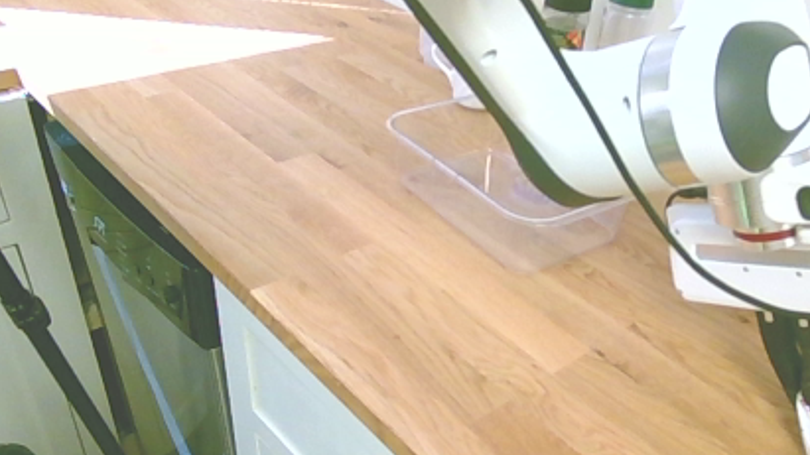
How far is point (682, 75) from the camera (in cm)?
42.0
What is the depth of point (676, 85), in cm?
42.2
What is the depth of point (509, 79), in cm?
44.7
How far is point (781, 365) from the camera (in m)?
0.598
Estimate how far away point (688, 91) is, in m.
0.418
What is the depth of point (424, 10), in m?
0.406
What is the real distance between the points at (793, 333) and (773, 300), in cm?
4.1
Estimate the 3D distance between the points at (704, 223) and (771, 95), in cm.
18.5
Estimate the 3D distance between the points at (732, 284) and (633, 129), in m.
0.205
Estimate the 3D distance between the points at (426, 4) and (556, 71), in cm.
11.2
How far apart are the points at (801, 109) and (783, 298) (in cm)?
16.7
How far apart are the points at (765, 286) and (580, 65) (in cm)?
22.3
